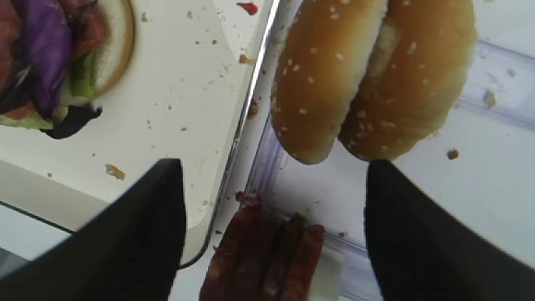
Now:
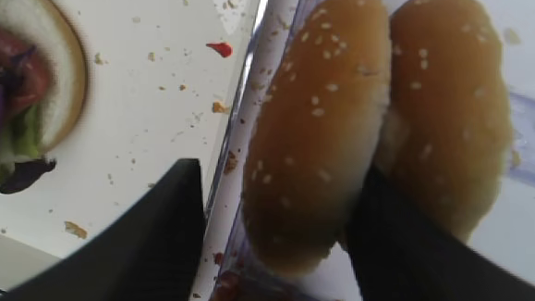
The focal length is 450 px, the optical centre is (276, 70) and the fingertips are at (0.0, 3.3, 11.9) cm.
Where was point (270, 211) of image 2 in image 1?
[298, 91]
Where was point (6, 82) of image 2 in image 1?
[73, 28]
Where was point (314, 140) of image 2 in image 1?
[333, 33]
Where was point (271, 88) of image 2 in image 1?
[297, 15]
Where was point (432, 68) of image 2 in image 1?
out of view
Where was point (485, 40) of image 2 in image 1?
out of view
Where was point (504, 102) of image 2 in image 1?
[469, 11]
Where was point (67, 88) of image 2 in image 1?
[120, 38]
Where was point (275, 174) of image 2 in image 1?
[302, 63]
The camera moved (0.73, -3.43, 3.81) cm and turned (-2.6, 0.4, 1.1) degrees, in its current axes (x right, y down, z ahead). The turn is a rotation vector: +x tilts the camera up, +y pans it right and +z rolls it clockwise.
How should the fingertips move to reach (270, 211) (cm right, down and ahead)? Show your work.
In image 1: (298, 91)
Lens distortion: small
Without the rotation = (298, 91) rotated by (2.6, -0.4, -1.1) degrees = (295, 70)
Disparity in y = 70 - 211 = -141 px
Pixels from centre = 70 - 70 = 0 px
Depth = (focal length * move down - pixels from centre * move ahead) / disparity = (450 * (-3.43) - 0 * 3.81) / (-141) = (-1543.5 - 0) / (-141) = -1543.5 / (-141) = 10.9 cm
Right of the camera = (x - centre x) * depth / focal length = (270 - 276) * 10.9 / 450 = -0.1 cm
Down from the camera = (y - centre y) * depth / focal length = (211 - 70) * 10.9 / 450 = 3.4 cm
From the fingertips = (right, down, depth) - fingertips = (-0.1, 3.4, 10.9) - (0.0, 3.3, 11.9) = (-0.1, 0.1, -1.0) cm
If I closed now, would that point be between the fingertips? yes
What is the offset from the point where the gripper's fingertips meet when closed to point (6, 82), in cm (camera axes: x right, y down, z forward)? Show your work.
In image 1: (73, 28)
Lens distortion: small
Without the rotation = (73, 28) rotated by (2.6, -0.4, -1.1) degrees = (67, 11)
Disparity in y = 11 - 82 = -71 px
Pixels from centre = 11 - 70 = -59 px
Depth = (focal length * move down - pixels from centre * move ahead) / disparity = (450 * (-3.43) - (-59) * 3.81) / (-71) = (-1543.5 - (-224.79)) / (-71) = -1318.71 / (-71) = 18.6 cm
Right of the camera ~ -11.0 cm
Down from the camera ~ 0.5 cm
From the fingertips = (right, down, depth) - fingertips = (-11.0, 0.5, 18.6) - (0.0, 3.3, 11.9) = (-11.0, -2.8, 6.7) cm
If I closed now, would that point be between the fingertips? no
